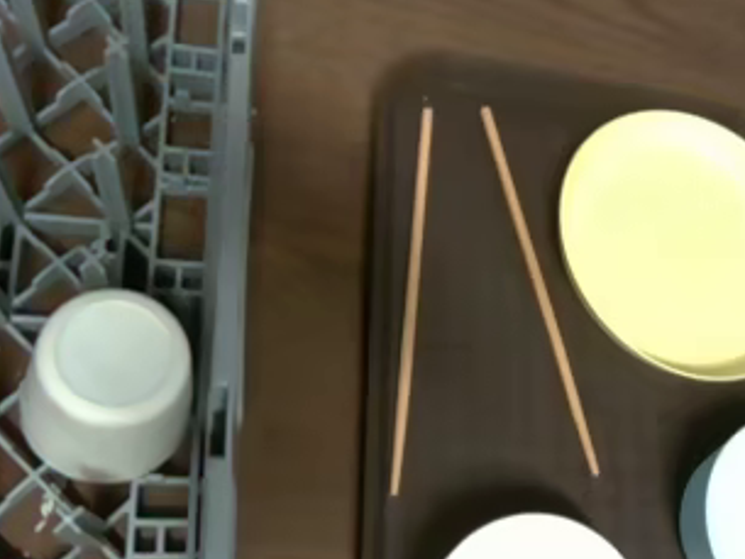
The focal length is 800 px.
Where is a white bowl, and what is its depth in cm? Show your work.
Position in the image: (111, 377)
Opposite edges: (23, 386), (191, 386)
Apparent span = 191 - 23 = 168 px
True span ≈ 6.4 cm
Depth = focal length · true span / apparent span = 800 · 6.4 / 168 = 30.5 cm
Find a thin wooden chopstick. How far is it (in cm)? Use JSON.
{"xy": [489, 125], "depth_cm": 50.3}
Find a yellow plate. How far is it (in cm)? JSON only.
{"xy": [692, 257], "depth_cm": 51.6}
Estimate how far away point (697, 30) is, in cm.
58.1
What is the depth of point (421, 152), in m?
0.485
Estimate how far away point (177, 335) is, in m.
0.318
